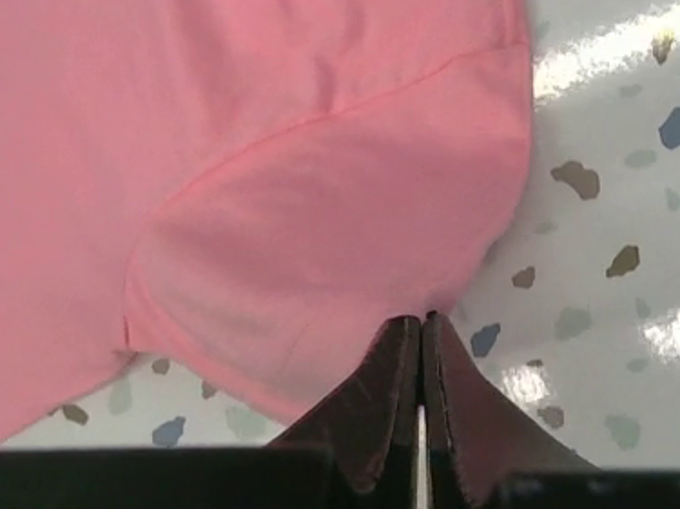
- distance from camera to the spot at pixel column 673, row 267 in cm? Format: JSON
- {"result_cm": 25.6}
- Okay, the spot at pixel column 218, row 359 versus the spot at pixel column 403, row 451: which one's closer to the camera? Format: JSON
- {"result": "spot at pixel column 403, row 451"}
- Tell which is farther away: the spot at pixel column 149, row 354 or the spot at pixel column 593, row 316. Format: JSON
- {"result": "spot at pixel column 149, row 354"}
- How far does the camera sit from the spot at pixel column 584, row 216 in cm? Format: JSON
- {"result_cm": 26.5}
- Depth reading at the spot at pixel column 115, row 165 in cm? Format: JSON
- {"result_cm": 32.5}
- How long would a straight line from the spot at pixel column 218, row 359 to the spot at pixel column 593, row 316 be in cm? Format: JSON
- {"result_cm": 15.5}
